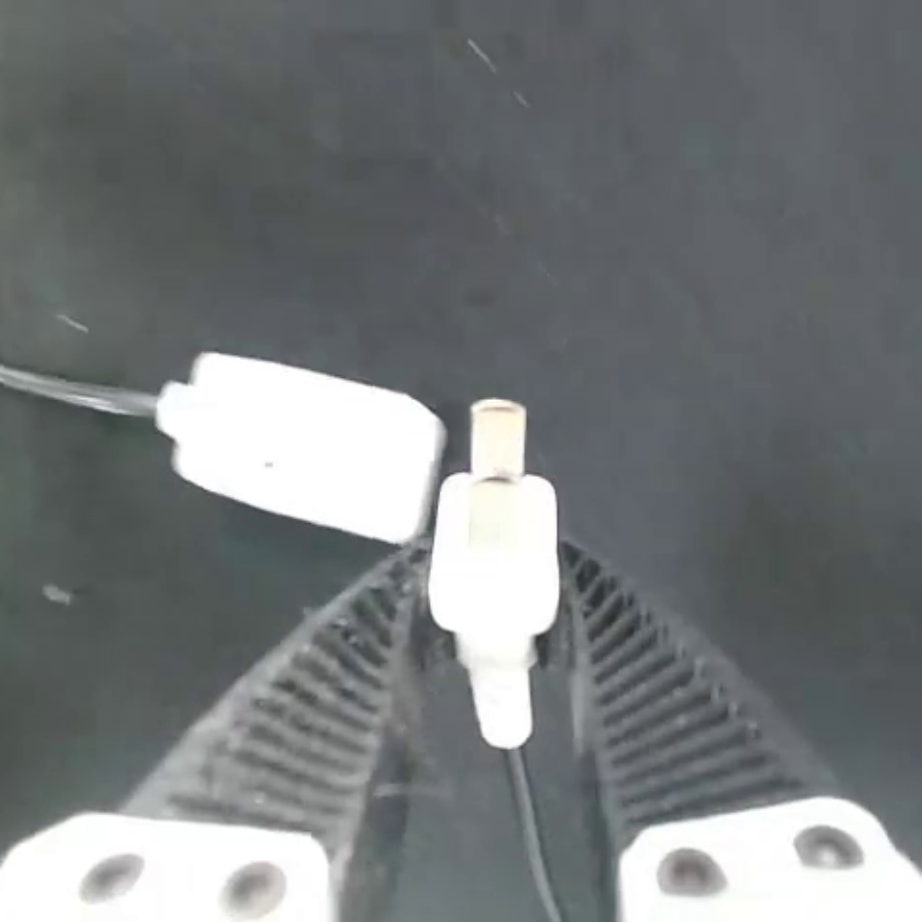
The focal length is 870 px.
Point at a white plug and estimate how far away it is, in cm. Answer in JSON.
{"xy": [494, 584], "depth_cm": 11.3}
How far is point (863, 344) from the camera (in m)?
0.209
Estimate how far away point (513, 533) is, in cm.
11.6
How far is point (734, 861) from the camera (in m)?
0.072
